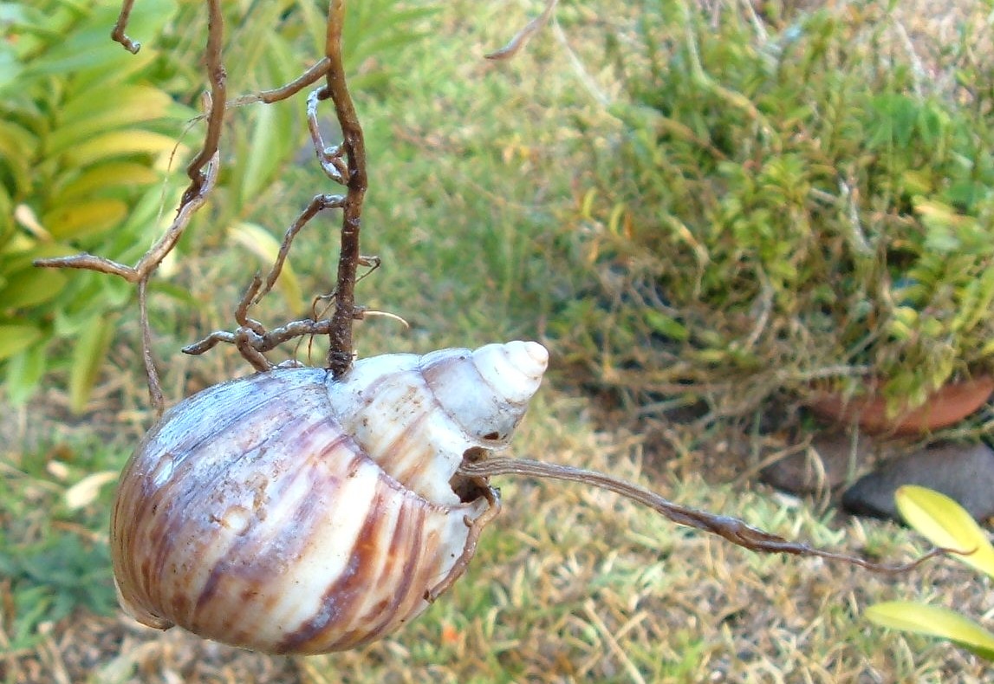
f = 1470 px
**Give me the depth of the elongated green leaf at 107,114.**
51.1 cm

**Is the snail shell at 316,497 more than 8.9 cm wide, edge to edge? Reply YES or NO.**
NO

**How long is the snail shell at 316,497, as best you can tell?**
7.7 cm

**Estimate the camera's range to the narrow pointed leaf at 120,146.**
52.3 cm

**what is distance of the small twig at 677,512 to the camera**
23.1 cm

